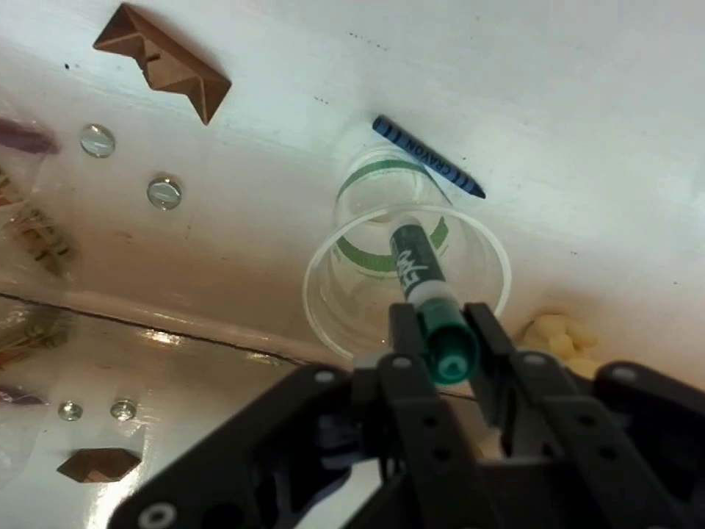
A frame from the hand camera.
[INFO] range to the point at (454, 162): 0.326 meters
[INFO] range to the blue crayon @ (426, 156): 0.318 meters
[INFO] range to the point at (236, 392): 0.438 meters
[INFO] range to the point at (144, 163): 0.316 meters
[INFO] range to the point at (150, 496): 0.085 meters
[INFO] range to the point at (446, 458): 0.088 meters
